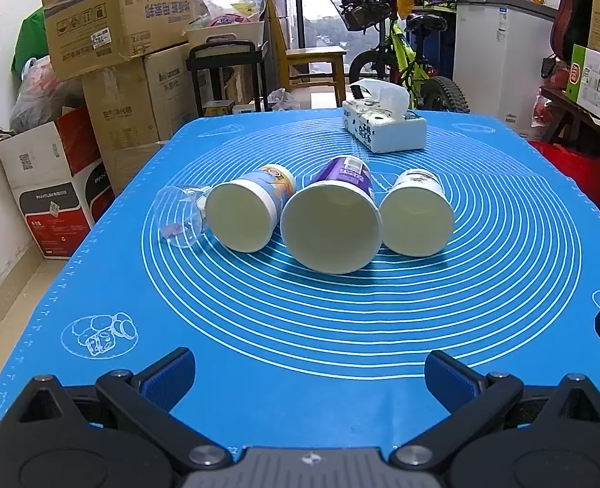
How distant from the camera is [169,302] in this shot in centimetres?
28.1

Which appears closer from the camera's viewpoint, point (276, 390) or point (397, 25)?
point (276, 390)

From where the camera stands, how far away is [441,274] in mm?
285

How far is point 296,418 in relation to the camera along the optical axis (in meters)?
0.194

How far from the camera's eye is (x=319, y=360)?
22.8 centimetres

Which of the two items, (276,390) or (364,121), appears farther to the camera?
(364,121)

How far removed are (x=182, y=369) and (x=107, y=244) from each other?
0.302 m

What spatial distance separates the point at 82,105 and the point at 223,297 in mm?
970

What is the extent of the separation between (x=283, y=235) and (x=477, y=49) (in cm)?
168.4

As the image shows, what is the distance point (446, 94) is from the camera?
2.582 ft

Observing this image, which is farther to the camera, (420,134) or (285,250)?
(420,134)

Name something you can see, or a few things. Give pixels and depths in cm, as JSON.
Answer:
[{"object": "blue mat", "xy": [311, 346], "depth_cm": 23.7}]

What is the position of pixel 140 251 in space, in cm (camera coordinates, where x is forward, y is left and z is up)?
(34.2, 16.7, -0.6)

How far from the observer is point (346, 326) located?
25.0cm

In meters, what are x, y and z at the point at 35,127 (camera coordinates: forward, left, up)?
(0.808, 0.810, 0.372)

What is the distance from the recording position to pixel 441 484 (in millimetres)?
47

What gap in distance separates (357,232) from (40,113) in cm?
106.7

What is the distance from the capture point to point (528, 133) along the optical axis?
1216 mm
